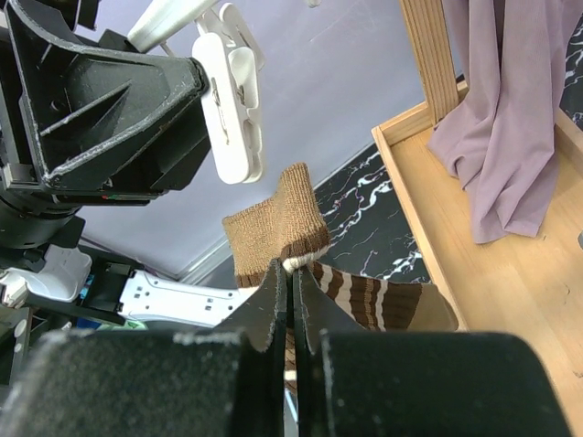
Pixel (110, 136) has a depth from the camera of 5.9 inches.
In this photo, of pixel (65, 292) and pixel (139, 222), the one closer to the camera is pixel (65, 292).
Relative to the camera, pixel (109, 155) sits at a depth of 5.6 inches.
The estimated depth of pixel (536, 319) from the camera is 16.3 inches.
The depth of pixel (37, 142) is 5.9 inches.
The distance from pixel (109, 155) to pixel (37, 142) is 1.4 inches.
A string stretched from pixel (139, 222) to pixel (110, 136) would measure 22.9 inches.
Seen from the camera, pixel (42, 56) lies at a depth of 6.5 inches.
